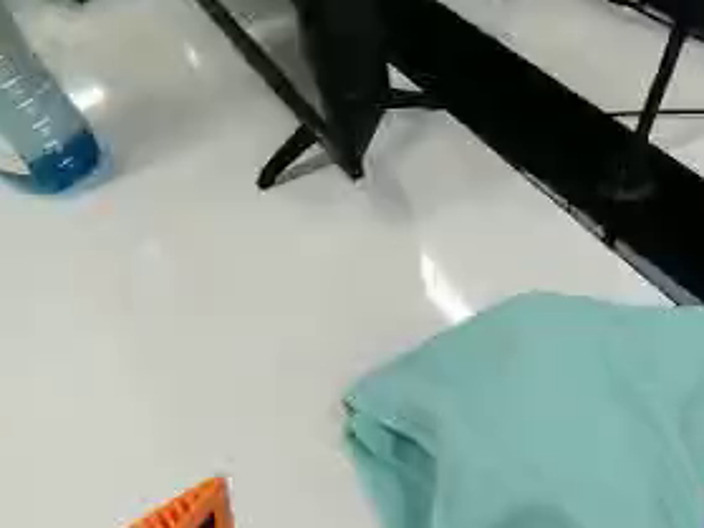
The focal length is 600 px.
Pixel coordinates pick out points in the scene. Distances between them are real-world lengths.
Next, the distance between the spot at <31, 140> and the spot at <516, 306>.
Looks like 0.364 m.
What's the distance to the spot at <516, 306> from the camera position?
It's roughly 0.288 m from the lens.
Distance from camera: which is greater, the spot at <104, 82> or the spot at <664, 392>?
I think the spot at <104, 82>.
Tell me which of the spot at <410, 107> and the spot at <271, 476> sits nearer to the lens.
The spot at <271, 476> is closer to the camera.
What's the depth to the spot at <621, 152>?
I'd estimate 0.434 m.
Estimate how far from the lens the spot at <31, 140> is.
I'd say 0.476 m.
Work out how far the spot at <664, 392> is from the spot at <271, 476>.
approx 0.203 m
